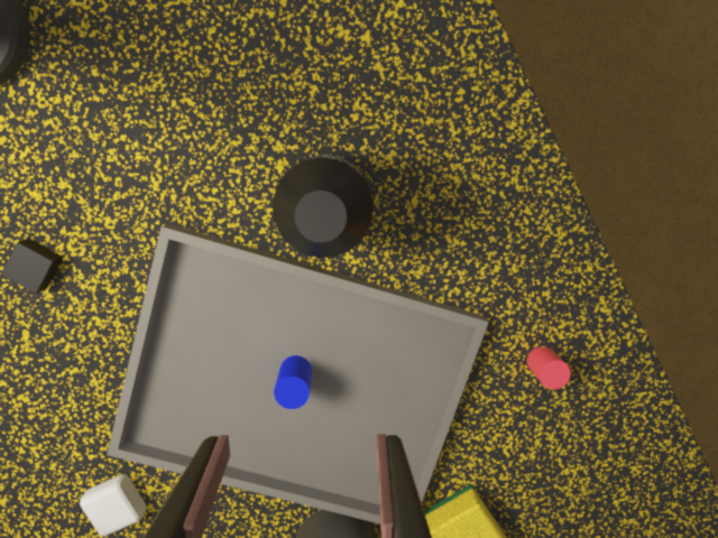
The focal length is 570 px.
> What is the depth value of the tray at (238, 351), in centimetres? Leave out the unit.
48.3
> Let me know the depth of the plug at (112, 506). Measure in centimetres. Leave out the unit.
48.9
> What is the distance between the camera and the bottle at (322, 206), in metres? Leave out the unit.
0.328
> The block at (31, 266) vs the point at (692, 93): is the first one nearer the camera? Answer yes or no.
Yes
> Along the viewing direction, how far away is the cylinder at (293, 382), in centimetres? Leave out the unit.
44.3
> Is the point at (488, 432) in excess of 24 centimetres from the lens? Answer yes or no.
Yes
